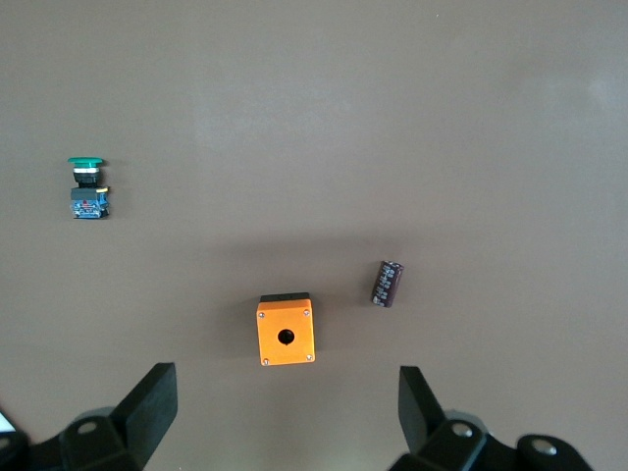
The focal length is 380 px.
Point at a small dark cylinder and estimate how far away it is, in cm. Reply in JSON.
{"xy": [388, 284], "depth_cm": 53.6}
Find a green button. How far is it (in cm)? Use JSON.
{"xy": [88, 186], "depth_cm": 48.6}
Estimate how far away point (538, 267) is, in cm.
57.4
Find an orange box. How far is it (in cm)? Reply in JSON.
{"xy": [286, 329], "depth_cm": 49.8}
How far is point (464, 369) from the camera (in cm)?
59.8
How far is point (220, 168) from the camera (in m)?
0.515
